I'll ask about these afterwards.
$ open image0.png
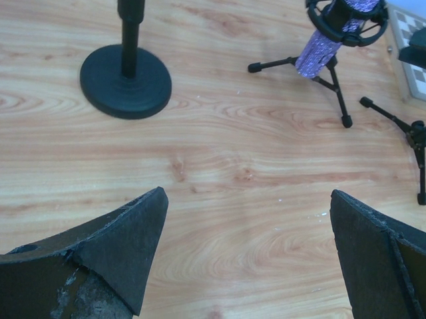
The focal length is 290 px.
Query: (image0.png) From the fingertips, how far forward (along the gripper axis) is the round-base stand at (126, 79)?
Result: Around 8.8 inches
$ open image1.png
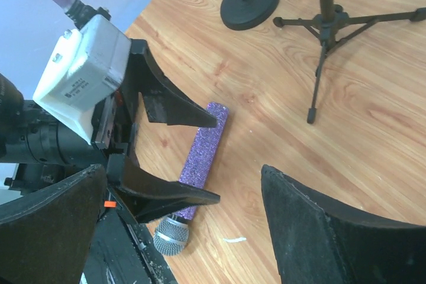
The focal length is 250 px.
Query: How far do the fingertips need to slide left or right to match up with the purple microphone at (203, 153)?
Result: Right by 0.9 inches
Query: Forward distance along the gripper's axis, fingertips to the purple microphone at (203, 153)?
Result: Around 5.9 inches
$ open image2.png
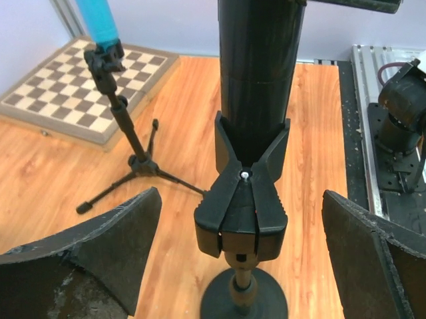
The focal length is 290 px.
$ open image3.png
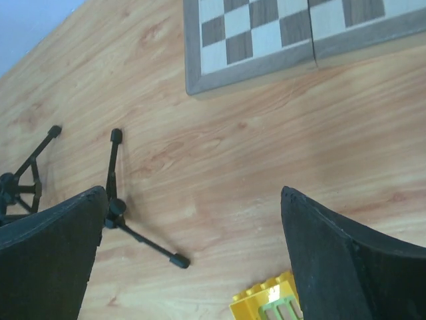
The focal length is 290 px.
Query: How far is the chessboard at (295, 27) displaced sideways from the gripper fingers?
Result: Right by 3.8 inches
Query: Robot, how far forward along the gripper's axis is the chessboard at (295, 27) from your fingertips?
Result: Around 7.5 inches
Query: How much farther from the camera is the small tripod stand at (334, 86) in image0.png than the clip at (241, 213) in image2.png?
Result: 14.0 inches
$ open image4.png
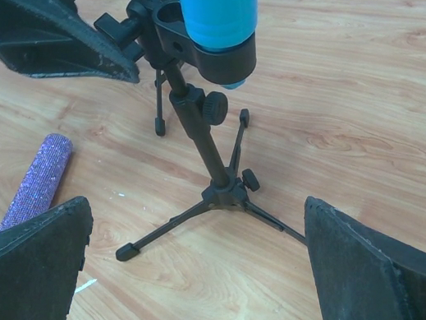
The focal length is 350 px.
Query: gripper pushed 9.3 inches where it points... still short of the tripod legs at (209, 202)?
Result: No
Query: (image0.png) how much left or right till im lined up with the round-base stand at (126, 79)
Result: Left by 6.0 inches
